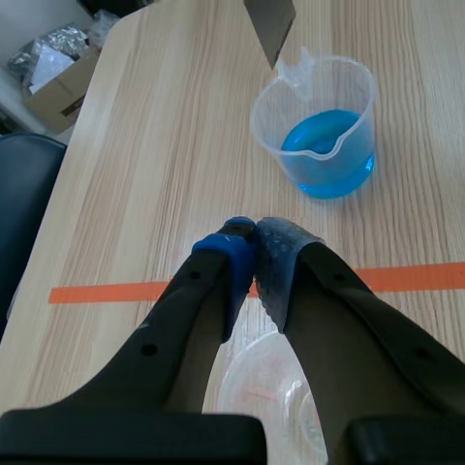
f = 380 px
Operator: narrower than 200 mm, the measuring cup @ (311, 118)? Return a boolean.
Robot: true
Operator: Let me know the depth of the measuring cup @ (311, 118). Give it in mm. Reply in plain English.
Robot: Estimated at 344 mm.
